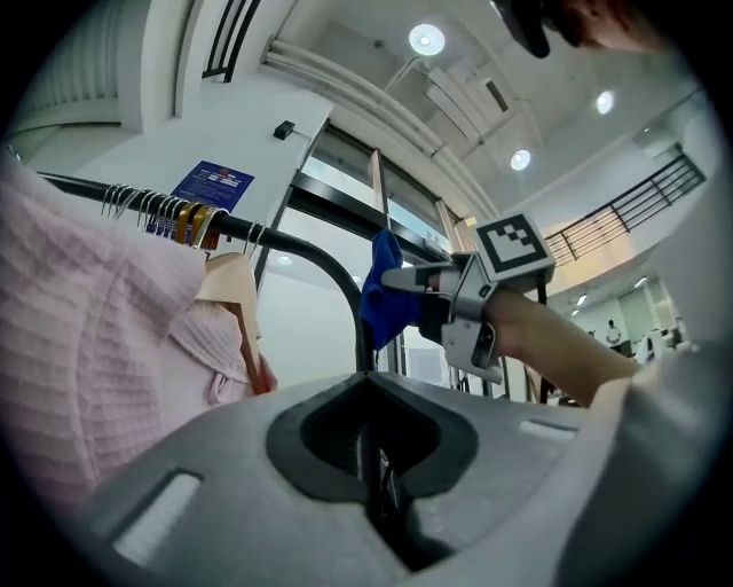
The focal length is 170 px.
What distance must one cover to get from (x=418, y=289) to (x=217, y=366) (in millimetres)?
198

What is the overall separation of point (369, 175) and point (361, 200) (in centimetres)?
71.7

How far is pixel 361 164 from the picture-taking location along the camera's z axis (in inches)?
85.35

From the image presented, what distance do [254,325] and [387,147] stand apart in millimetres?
3283

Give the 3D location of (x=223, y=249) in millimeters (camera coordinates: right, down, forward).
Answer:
(-517, -152, 513)

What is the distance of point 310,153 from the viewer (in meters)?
1.465

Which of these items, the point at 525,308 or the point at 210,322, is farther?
the point at 525,308

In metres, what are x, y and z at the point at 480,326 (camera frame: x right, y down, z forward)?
(0.102, 0.031, 0.138)

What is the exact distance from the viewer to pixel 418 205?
8.534 feet

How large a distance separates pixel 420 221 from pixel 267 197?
2171 mm

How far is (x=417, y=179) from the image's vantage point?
9.292 ft

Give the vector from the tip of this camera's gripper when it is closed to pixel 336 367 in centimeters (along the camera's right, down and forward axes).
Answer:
(-18.6, 38.7, 83.5)

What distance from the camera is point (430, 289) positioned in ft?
0.579

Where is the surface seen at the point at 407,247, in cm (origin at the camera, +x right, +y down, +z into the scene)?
(40.8, -45.1, 170.2)

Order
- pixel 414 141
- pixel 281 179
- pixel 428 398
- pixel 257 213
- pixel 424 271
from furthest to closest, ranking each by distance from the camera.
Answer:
pixel 414 141 > pixel 281 179 > pixel 257 213 > pixel 424 271 > pixel 428 398

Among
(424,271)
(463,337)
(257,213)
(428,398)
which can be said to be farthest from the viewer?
(257,213)

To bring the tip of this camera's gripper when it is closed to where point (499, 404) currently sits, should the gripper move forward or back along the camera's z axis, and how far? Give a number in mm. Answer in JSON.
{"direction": "back", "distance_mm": 52}

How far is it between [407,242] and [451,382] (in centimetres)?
140.3

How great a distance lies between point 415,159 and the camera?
2518 mm

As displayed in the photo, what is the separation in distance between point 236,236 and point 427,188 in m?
3.688

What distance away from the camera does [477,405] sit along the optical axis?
6.1 cm

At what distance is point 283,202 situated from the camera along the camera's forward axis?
101.4 centimetres

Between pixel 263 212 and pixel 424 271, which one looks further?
pixel 263 212

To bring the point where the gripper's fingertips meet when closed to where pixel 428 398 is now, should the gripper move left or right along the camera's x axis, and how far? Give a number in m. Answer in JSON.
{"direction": "right", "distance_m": 0.021}

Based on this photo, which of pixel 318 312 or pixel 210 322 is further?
pixel 318 312

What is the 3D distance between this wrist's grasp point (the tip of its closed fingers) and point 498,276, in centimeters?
11.8

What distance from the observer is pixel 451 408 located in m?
0.062
